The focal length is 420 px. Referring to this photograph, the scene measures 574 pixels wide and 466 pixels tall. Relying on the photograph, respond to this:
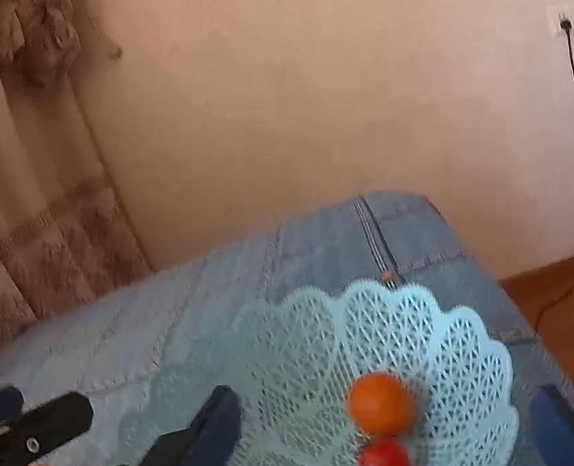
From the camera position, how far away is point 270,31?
1107 millimetres

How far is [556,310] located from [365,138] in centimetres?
84.0

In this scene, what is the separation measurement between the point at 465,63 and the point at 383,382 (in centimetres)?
114.8

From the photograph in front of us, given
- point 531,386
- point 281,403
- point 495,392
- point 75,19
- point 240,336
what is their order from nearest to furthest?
point 495,392 → point 531,386 → point 281,403 → point 240,336 → point 75,19

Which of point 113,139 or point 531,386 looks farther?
point 113,139

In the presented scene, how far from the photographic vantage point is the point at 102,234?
1.27 metres

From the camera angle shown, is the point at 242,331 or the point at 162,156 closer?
the point at 242,331

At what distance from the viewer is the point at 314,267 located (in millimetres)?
433

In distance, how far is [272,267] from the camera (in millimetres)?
485

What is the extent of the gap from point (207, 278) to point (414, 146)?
850 millimetres

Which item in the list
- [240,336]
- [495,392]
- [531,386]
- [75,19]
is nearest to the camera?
[495,392]

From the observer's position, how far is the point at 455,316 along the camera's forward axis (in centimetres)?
20.4

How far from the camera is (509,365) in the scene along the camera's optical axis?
15.1 centimetres

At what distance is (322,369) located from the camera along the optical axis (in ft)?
0.88

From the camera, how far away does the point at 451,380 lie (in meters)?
0.20

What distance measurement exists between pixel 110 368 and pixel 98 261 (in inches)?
35.43

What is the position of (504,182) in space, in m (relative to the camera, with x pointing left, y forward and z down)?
(-0.676, 1.190, -0.175)

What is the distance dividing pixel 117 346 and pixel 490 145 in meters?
1.15

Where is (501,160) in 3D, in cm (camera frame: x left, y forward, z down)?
(-65.4, 116.8, -24.2)

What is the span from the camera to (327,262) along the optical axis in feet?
1.42

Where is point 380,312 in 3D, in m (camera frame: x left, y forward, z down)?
(-0.058, 0.253, 0.049)

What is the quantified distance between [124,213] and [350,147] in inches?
29.70

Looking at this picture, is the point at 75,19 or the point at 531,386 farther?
the point at 75,19
